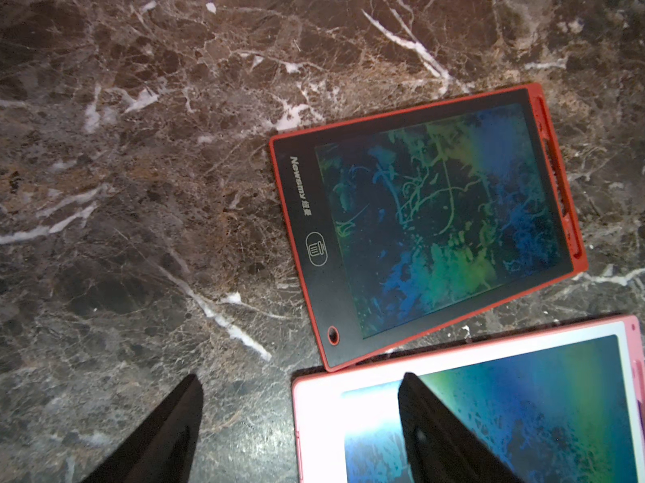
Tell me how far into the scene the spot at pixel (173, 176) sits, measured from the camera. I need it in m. around 0.15 m
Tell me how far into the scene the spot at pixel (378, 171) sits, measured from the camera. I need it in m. around 0.19 m
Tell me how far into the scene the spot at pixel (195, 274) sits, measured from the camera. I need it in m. around 0.16 m
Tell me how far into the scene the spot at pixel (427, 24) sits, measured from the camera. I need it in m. around 0.20 m
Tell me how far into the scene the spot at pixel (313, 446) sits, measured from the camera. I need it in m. around 0.17 m
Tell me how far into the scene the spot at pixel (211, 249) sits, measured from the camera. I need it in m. around 0.16 m
